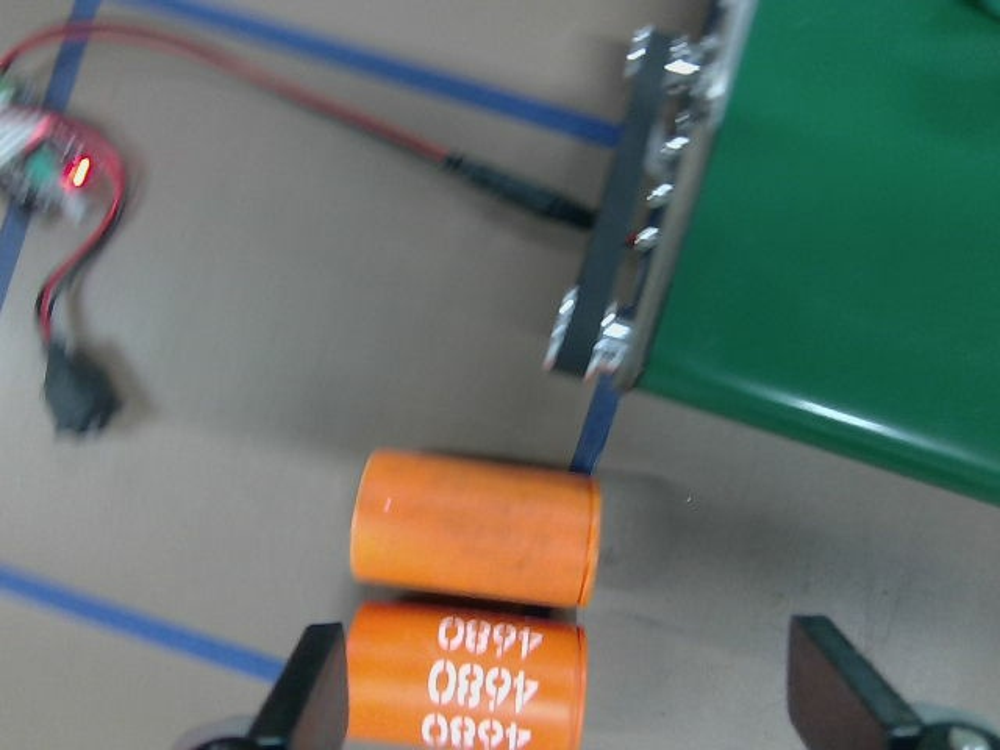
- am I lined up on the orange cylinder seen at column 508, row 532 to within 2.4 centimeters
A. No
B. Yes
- B
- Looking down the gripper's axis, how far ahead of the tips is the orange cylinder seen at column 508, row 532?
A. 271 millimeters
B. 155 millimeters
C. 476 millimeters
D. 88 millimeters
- D
